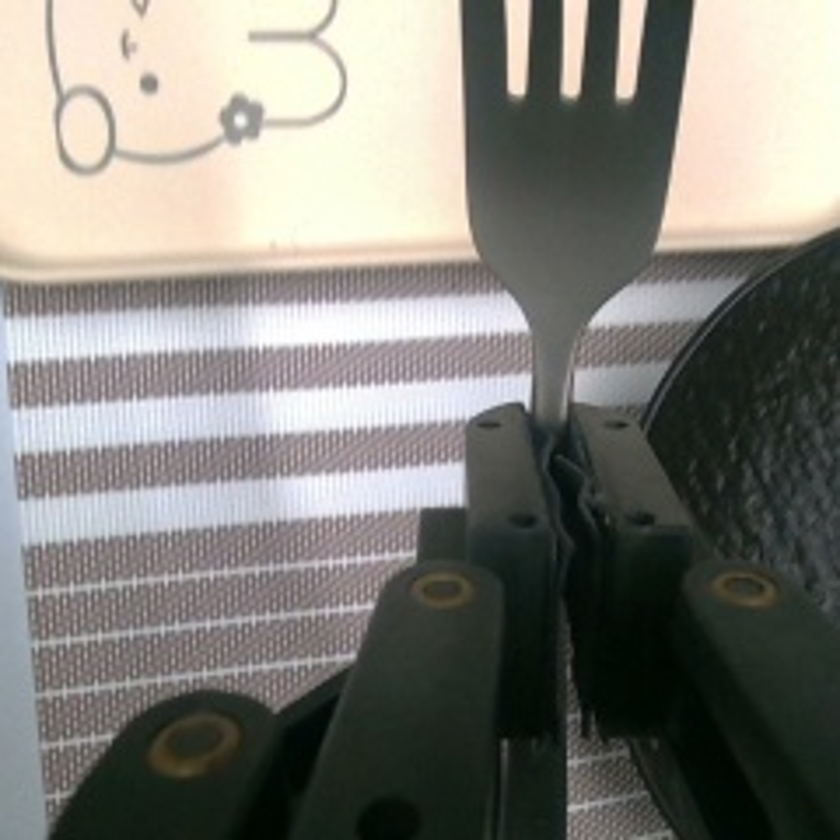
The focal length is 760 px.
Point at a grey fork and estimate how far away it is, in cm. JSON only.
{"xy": [565, 155], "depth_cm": 10.4}
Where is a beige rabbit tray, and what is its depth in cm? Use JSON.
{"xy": [127, 138], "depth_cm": 18.9}
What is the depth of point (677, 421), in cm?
19.7
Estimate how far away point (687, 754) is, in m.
0.070
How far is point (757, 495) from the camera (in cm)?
21.1
